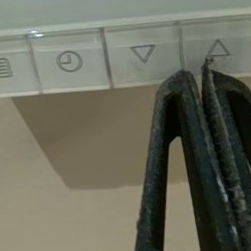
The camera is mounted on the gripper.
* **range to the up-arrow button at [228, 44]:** 12.0 centimetres
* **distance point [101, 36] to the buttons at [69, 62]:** 1.0 centimetres
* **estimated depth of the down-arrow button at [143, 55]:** 12.3 centimetres
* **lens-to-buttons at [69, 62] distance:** 12.5 centimetres
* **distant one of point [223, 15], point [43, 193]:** point [43, 193]
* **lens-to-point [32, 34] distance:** 12.2 centimetres
